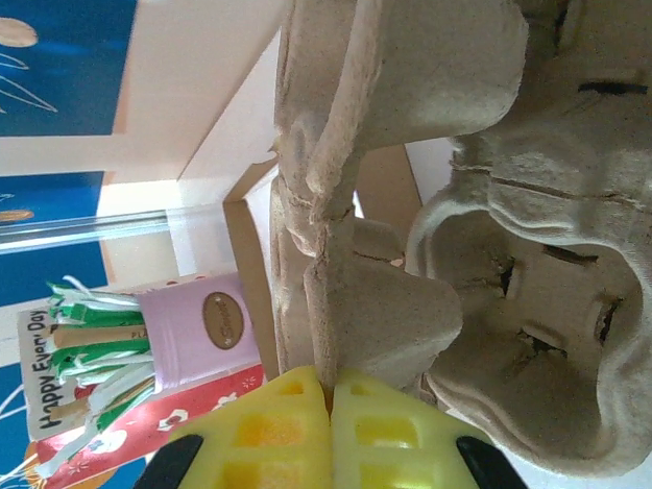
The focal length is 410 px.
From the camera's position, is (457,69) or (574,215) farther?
(574,215)

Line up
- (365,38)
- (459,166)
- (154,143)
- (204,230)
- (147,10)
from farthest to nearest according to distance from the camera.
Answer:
1. (204,230)
2. (154,143)
3. (147,10)
4. (459,166)
5. (365,38)

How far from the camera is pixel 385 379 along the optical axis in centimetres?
10.5

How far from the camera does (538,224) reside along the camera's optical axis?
13.7cm

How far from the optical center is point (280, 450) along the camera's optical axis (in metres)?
0.060

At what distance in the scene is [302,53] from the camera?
0.361 feet

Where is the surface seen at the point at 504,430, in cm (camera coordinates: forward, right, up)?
(16.7, 7.3, -7.6)

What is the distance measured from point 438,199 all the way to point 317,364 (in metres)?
0.107

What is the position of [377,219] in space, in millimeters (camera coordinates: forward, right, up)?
(240, 30, 15)

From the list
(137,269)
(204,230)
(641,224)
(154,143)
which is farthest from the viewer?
(137,269)

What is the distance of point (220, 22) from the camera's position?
37.0 centimetres

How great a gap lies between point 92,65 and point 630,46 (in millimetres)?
421

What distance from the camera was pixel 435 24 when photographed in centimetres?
7.8

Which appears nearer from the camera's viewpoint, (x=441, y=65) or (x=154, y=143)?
(x=441, y=65)

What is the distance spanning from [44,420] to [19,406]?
43.1 cm

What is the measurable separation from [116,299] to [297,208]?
1.113 ft

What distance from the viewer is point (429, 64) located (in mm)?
81

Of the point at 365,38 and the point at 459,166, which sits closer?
the point at 365,38

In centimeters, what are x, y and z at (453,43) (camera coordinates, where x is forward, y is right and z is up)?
(8.2, 2.6, 4.1)

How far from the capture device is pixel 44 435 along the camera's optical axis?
0.409 m

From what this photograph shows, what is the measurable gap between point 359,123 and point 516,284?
14.5cm

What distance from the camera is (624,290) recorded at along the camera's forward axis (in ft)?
0.496

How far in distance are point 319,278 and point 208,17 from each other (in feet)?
1.171
